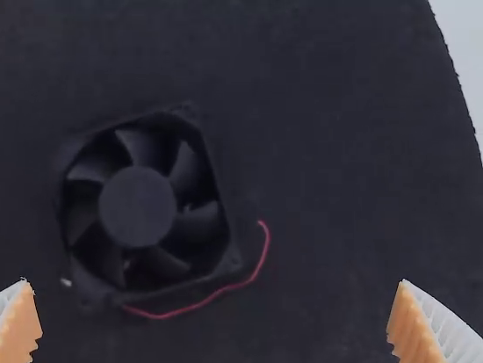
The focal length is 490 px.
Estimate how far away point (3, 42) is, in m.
0.291
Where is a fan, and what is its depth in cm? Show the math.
Pixel: (145, 221)
Edges: (116, 125), (162, 292)
Apparent size = √((162 − 116)² + (292 − 125)²) = 173 px
Physical size ≈ 9.7 cm
Distance = focal length × physical size ÷ apparent size = 490 × 9.7 ÷ 173 = 27.5 cm
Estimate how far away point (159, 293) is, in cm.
27.1
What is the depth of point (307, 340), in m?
0.284
